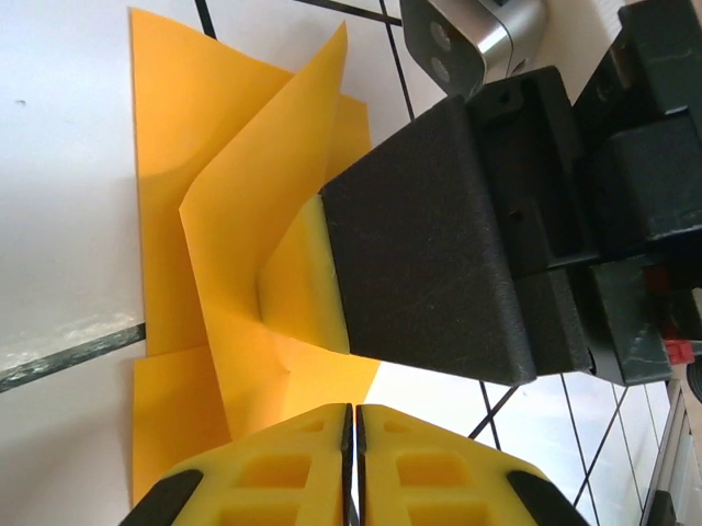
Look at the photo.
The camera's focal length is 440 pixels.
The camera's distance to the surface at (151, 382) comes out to 10.7 centimetres.
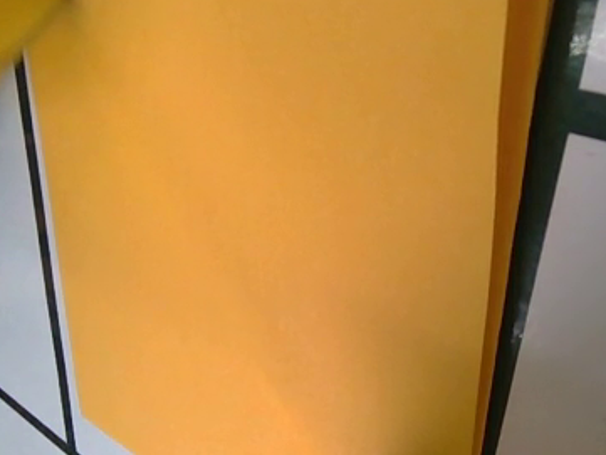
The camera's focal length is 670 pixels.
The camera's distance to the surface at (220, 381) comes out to 10.8 centimetres.
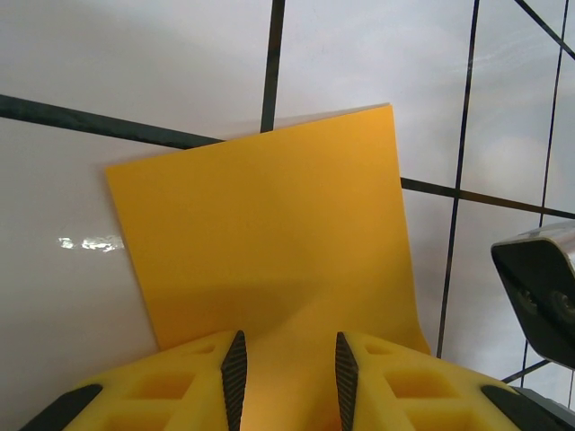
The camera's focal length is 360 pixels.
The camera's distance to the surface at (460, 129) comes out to 15.2 centimetres.
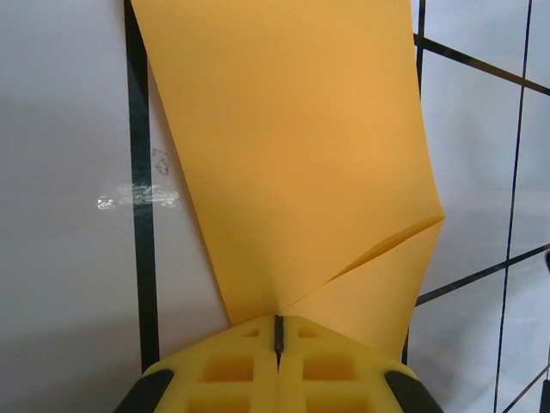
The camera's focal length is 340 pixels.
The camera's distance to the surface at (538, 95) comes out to 19.5 centimetres.
